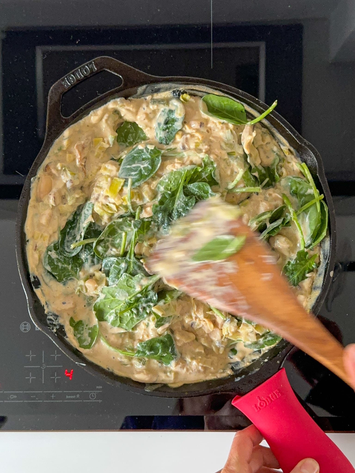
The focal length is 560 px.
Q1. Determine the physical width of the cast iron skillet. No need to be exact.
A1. 0.32 m

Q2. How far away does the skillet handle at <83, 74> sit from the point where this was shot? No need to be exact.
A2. 0.56 m

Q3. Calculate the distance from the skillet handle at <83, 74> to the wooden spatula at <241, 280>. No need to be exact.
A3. 0.26 m

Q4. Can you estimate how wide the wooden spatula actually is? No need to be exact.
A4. 0.07 m

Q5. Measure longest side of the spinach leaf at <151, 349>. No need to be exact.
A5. 0.08 m

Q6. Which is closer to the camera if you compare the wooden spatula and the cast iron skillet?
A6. the wooden spatula

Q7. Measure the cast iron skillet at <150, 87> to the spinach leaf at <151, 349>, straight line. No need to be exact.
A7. 0.27 m

